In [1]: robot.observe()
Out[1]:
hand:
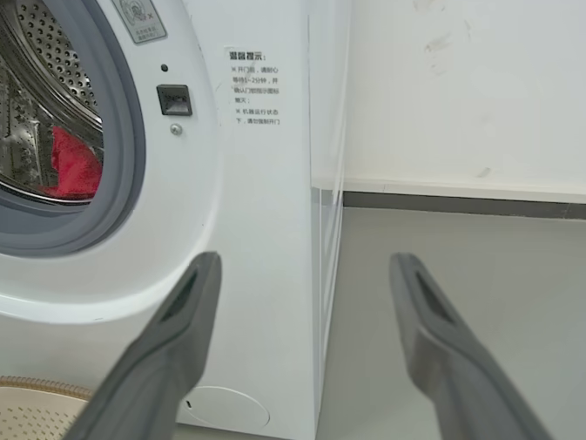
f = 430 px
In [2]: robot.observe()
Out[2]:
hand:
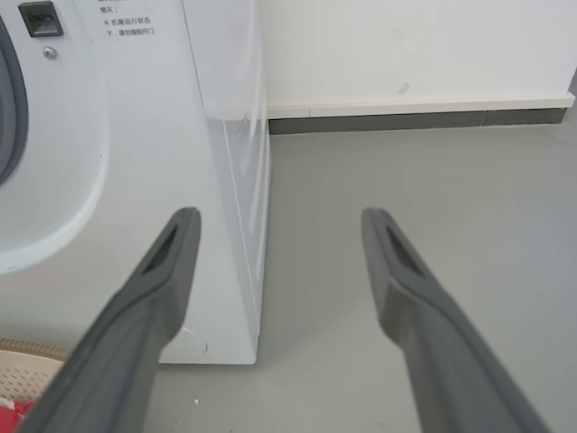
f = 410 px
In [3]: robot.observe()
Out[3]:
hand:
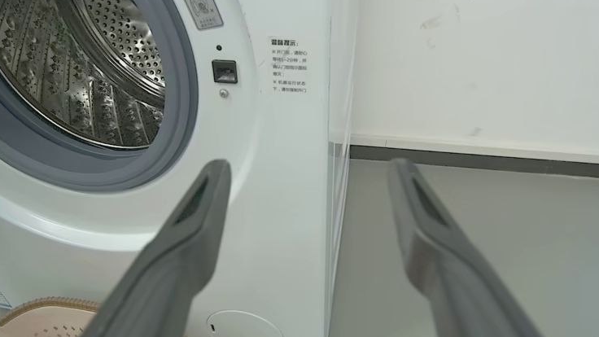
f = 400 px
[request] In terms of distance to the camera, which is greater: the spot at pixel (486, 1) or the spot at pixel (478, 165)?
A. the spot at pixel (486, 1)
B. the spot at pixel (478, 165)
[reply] B. the spot at pixel (478, 165)
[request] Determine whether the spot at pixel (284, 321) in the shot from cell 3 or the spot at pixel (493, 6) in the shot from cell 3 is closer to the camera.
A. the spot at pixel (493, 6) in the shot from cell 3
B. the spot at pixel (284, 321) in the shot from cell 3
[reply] B. the spot at pixel (284, 321) in the shot from cell 3
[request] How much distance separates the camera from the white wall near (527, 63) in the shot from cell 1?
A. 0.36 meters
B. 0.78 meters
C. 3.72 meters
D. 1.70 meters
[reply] B. 0.78 meters
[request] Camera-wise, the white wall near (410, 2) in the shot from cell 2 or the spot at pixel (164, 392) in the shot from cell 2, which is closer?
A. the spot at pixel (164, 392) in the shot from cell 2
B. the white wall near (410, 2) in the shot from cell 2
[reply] A. the spot at pixel (164, 392) in the shot from cell 2
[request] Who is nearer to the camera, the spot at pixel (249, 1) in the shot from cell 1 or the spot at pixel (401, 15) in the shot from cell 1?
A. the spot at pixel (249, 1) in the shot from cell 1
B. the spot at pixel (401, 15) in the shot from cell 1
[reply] A. the spot at pixel (249, 1) in the shot from cell 1
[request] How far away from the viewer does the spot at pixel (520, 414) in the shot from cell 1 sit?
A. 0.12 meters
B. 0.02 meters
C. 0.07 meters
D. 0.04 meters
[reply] C. 0.07 meters
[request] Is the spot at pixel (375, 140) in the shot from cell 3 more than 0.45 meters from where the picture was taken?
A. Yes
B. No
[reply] A. Yes
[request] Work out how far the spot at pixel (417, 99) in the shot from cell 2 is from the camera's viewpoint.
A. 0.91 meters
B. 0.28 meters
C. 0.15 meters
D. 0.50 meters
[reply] A. 0.91 meters
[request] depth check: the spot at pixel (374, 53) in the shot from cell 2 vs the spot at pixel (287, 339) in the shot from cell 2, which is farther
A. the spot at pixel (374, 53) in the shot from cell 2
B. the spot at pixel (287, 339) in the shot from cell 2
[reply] A. the spot at pixel (374, 53) in the shot from cell 2
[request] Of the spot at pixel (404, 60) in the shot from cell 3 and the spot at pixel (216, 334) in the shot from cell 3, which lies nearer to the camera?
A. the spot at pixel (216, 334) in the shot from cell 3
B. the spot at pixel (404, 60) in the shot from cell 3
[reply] A. the spot at pixel (216, 334) in the shot from cell 3
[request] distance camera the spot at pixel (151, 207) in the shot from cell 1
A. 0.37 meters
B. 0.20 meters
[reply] A. 0.37 meters
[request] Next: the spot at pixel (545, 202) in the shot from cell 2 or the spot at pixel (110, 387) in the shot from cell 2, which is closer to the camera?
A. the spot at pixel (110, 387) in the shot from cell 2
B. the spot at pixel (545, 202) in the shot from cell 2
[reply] A. the spot at pixel (110, 387) in the shot from cell 2
